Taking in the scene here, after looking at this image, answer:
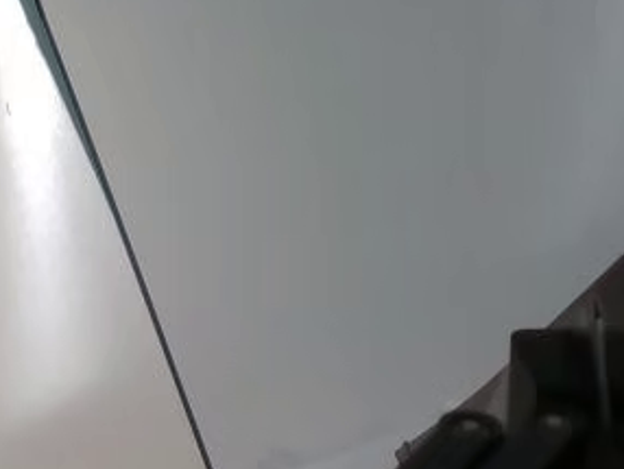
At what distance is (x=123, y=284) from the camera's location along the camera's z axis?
147.7 centimetres

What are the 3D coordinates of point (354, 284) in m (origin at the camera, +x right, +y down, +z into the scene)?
(0.014, 0.016, 0.427)

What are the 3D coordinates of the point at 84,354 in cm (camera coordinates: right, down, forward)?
(-24.4, 12.9, 141.5)

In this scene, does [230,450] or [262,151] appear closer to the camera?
[262,151]

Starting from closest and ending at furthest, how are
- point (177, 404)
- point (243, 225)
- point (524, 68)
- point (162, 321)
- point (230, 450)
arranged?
point (524, 68) → point (243, 225) → point (230, 450) → point (162, 321) → point (177, 404)

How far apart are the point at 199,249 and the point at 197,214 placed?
2.9 centimetres

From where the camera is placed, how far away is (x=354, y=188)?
39.3 cm

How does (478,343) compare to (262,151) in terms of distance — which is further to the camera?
(262,151)

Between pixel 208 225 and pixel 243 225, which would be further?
pixel 208 225

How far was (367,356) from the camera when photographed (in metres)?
0.443

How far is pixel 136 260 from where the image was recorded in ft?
3.228

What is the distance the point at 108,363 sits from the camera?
1412mm

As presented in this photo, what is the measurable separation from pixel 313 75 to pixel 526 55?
0.456 ft

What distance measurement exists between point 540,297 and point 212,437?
62.1 cm

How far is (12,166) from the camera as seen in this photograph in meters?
1.555

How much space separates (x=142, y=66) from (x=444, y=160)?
36.6 centimetres

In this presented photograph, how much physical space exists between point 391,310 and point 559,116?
151 mm

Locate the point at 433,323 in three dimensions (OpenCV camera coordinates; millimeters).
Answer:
(33, 25, 369)

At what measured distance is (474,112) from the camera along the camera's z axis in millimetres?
292

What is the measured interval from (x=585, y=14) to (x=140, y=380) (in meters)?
1.206

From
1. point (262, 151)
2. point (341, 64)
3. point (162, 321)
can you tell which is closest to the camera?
point (341, 64)

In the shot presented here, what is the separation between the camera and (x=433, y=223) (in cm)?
34.2

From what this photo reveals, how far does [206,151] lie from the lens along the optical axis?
1.903 feet
